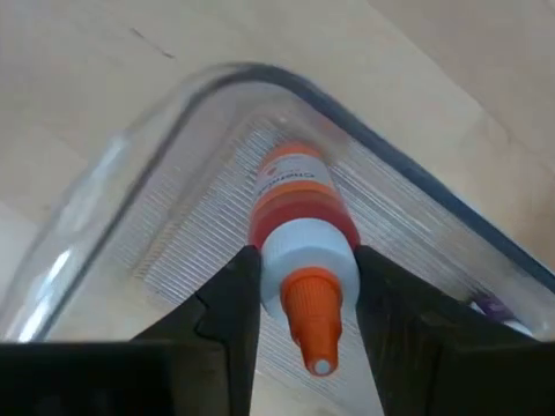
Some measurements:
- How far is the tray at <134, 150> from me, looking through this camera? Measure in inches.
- 7.2 inches
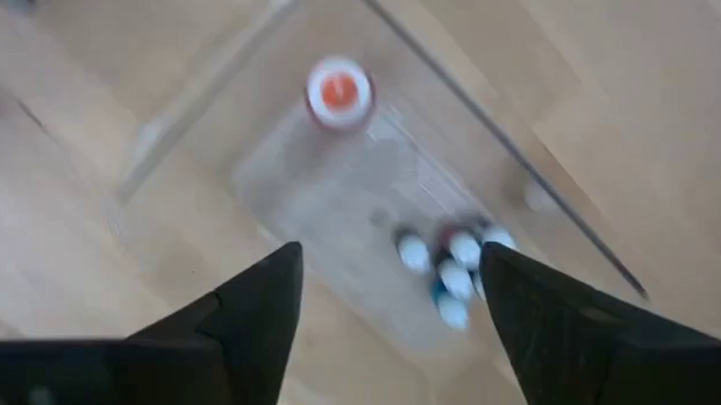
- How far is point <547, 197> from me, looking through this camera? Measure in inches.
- 10.8 inches
